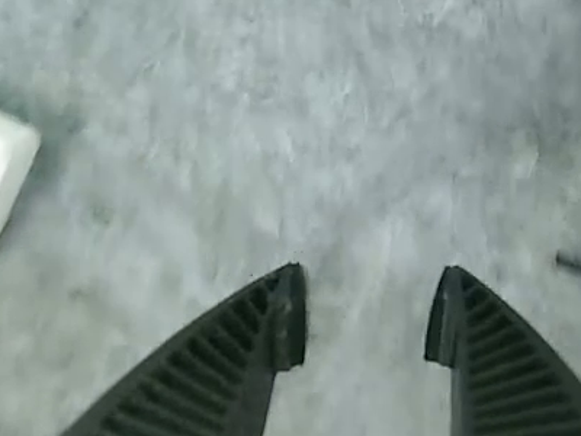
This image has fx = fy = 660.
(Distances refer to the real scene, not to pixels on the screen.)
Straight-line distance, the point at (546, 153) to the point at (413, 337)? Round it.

3 in.

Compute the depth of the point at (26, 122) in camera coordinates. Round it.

8 in.

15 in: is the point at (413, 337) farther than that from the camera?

No.

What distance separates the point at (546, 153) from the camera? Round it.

8 in.

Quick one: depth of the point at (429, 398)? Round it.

9 in.

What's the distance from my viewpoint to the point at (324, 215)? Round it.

8 in.

